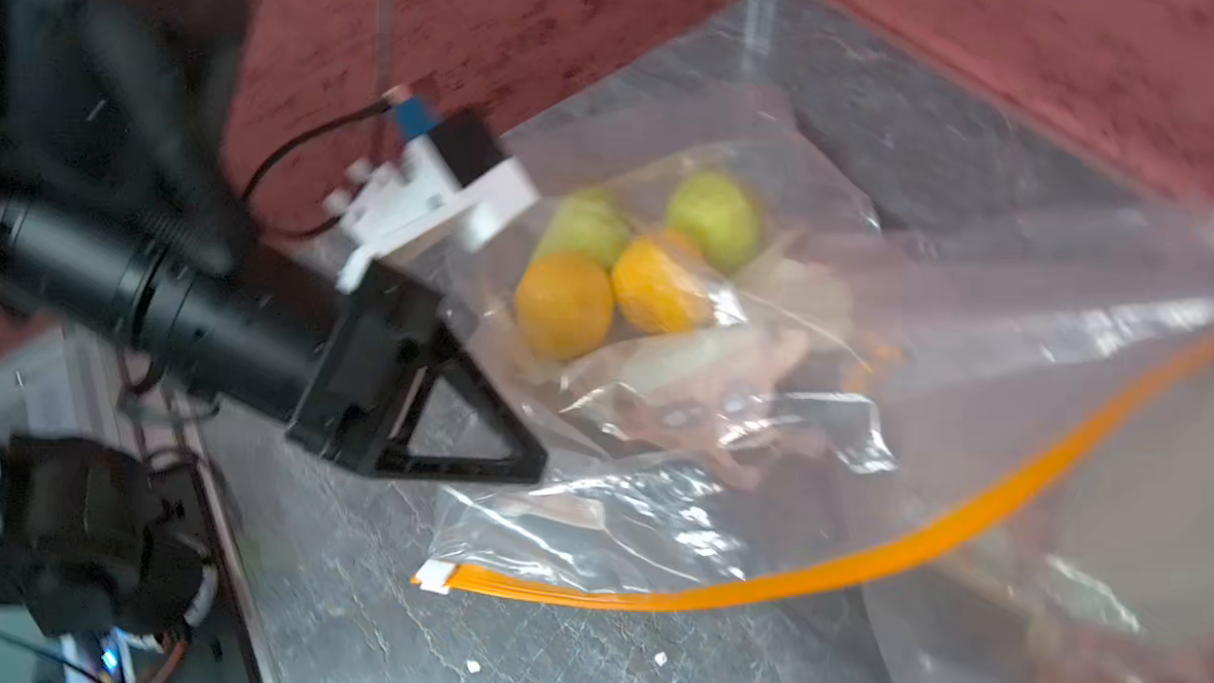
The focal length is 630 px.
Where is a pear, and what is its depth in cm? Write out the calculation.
Position in the image: (585, 225)
Edges: (548, 223), (631, 233)
Size in the image = sqrt((631 - 548)^2 + (233 - 223)^2) = 84 px
Real size ≈ 6.4 cm
Depth = focal length * real size / size in the image = 630 * 6.4 / 84 = 48.0 cm
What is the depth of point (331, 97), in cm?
57.7
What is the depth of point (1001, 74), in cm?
56.0
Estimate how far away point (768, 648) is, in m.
0.371
